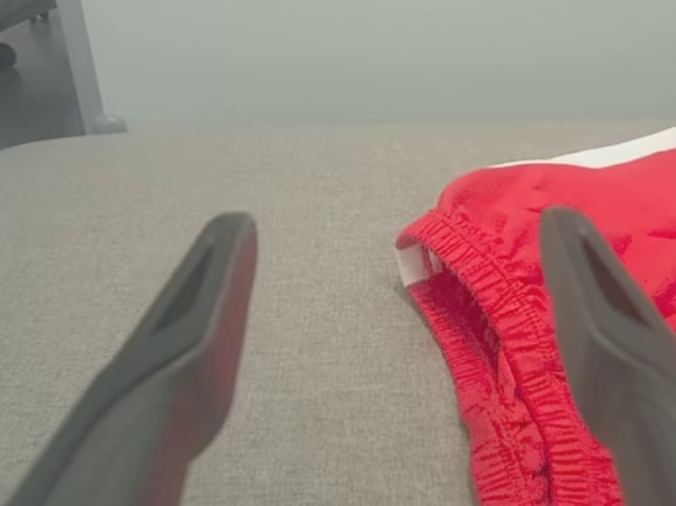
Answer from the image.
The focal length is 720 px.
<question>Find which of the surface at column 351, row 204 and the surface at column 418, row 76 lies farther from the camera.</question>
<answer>the surface at column 418, row 76</answer>
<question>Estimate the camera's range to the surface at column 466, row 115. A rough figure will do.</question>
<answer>84 cm</answer>
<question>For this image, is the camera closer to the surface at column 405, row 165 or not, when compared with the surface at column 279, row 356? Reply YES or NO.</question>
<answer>NO</answer>
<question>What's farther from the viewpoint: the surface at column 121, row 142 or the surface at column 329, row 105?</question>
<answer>the surface at column 329, row 105</answer>
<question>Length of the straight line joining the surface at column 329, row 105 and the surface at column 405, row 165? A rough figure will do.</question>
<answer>42 cm</answer>
